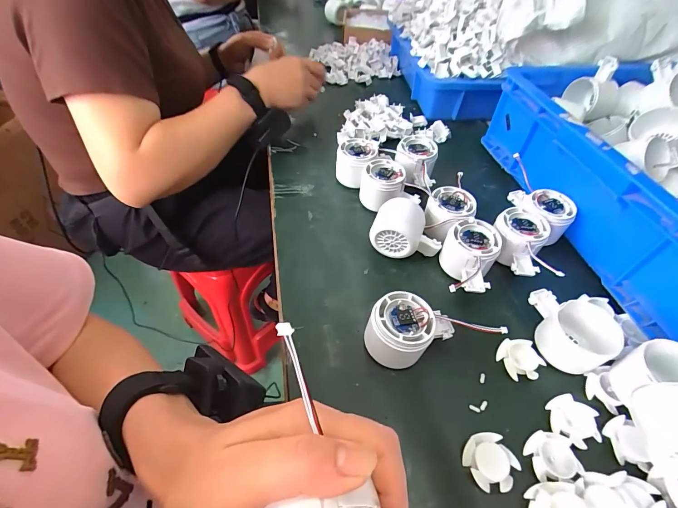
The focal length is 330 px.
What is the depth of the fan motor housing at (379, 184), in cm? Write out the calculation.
Endpoints: (377, 158), (377, 212)
True size: about 7.5 cm
Apparent size = 212 - 158 = 54 px
Distance = focal length * true size / apparent size = 330 * 7.5 / 54 = 45.8 cm
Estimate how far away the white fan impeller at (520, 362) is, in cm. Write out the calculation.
Endpoints: (496, 361), (544, 361)
True size: about 4.8 cm
Apparent size = 544 - 496 = 48 px
Distance = focal length * true size / apparent size = 330 * 4.8 / 48 = 33.0 cm
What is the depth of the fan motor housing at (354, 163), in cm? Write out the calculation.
Endpoints: (356, 137), (356, 189)
True size: about 7.5 cm
Apparent size = 189 - 137 = 52 px
Distance = focal length * true size / apparent size = 330 * 7.5 / 52 = 47.6 cm
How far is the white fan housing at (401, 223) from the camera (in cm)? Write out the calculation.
Endpoints: (370, 242), (441, 242)
True size: about 8.4 cm
Apparent size = 441 - 370 = 71 px
Distance = focal length * true size / apparent size = 330 * 8.4 / 71 = 39.0 cm
